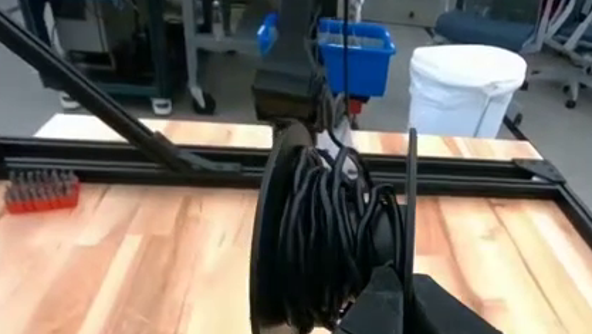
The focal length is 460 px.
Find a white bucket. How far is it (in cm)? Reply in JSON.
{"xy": [467, 77], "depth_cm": 158.9}
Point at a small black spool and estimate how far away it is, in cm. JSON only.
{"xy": [276, 333], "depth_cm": 12.8}
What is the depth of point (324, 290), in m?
0.13
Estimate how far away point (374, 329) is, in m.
0.07
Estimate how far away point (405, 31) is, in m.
4.01
